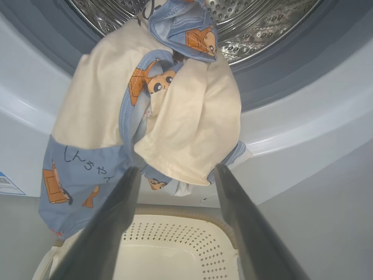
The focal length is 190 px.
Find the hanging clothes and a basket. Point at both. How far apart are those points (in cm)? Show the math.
Hanging clothes: pixel (175, 117), depth ≈ 18.6 cm
Basket: pixel (175, 241), depth ≈ 36.6 cm
Difference in the image plane ≈ 22.1 cm
Depth difference = 36.6 − 18.6 = 18.0 cm
Total distance = √(difference in the image plane² + depth difference²) = √(22.1² + 18.0²) = 28.5 cm
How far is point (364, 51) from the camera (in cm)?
17.1
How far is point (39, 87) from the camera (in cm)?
18.3
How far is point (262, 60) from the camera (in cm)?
23.3
